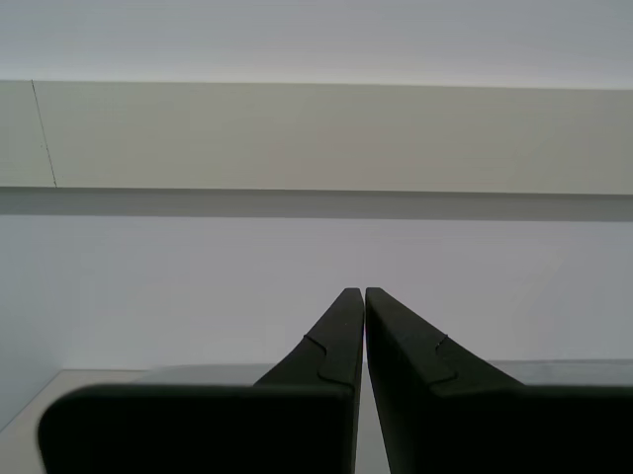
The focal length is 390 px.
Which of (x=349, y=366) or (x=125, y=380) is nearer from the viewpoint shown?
(x=349, y=366)

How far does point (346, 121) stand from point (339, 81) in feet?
0.180

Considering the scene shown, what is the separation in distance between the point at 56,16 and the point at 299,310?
18.62 inches

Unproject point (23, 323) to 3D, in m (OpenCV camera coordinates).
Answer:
(-0.463, 0.127, 0.591)

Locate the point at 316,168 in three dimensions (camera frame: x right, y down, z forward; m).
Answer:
(-0.010, -0.088, 0.472)

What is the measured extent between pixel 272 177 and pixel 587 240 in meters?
0.457

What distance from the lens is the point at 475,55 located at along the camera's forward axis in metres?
0.454

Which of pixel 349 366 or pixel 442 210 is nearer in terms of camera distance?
pixel 349 366

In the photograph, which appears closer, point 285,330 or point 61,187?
point 61,187

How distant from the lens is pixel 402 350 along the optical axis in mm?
68

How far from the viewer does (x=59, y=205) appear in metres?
0.526

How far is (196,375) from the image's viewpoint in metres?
0.597

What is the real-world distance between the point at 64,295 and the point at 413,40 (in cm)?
59.9

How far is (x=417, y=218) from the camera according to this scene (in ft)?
1.777

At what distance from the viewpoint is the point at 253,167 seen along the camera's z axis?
47.0cm

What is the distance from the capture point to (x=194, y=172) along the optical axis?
1.544ft

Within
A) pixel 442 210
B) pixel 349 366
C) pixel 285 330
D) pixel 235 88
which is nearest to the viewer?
pixel 349 366

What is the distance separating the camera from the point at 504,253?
56.2cm

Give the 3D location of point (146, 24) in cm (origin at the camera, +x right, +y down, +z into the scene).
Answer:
(-20.2, -24.7, 43.8)

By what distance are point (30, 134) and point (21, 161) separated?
0.121 feet

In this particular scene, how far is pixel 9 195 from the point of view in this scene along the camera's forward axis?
0.520 m

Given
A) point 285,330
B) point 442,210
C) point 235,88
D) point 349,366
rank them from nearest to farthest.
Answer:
point 349,366 < point 235,88 < point 442,210 < point 285,330

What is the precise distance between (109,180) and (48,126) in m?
0.087
